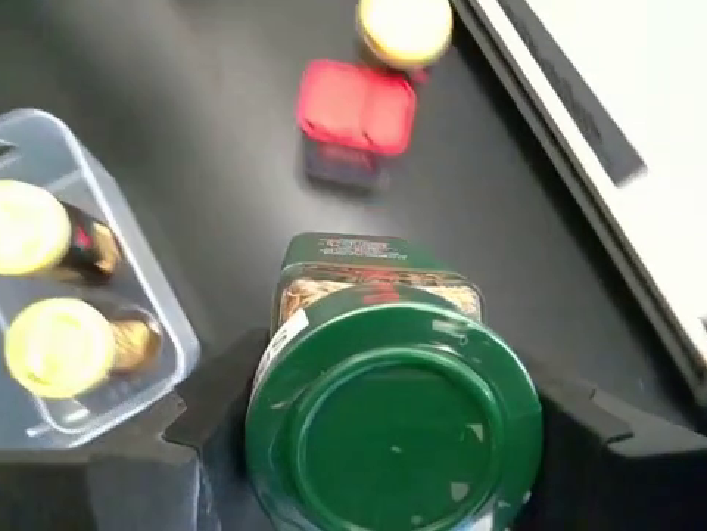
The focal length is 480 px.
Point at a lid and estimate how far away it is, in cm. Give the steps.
Position in the image: (13, 223)
Endpoints: (13, 180), (13, 275)
Apparent span = 275 - 180 = 95 px
Real span ~ 5.0 cm
Distance from the camera = focal length * real span / apparent span = 480 * 5.0 / 95 = 25.3 cm
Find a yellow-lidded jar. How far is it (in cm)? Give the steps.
Position in the image: (402, 24)
Endpoints: (361, 35), (449, 35)
Apparent span = 449 - 361 = 88 px
Real span ~ 5.2 cm
Distance from the camera = focal length * real span / apparent span = 480 * 5.2 / 88 = 28.4 cm
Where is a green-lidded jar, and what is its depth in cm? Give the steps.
Position in the image: (394, 425)
Endpoints: (255, 382), (530, 382)
Apparent span = 530 - 255 = 275 px
Real span ~ 4.1 cm
Distance from the camera = focal length * real span / apparent span = 480 * 4.1 / 275 = 7.2 cm
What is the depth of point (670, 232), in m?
0.381
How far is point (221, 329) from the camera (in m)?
0.361
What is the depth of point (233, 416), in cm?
7.4
